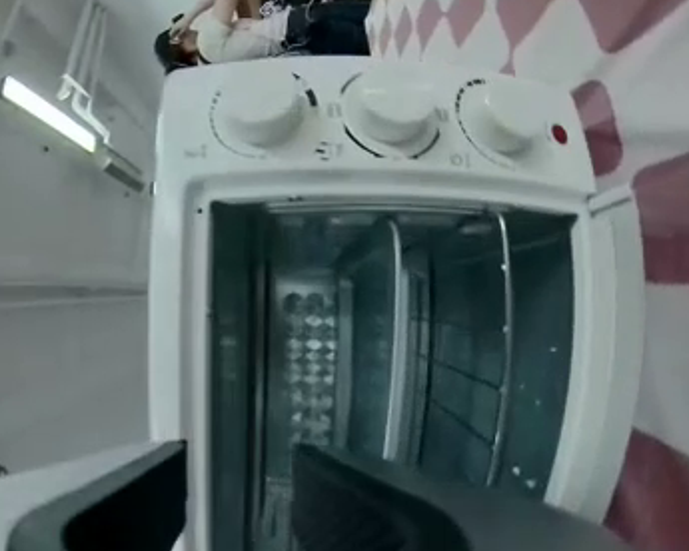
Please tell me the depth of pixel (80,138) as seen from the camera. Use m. 1.998 m
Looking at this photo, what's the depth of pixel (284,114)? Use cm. 12.9 cm
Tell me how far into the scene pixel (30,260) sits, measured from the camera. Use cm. 188.9 cm
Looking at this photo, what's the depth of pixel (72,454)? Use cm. 224.2 cm
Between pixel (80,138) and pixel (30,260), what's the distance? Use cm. 132.2 cm
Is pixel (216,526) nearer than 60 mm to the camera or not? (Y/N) N
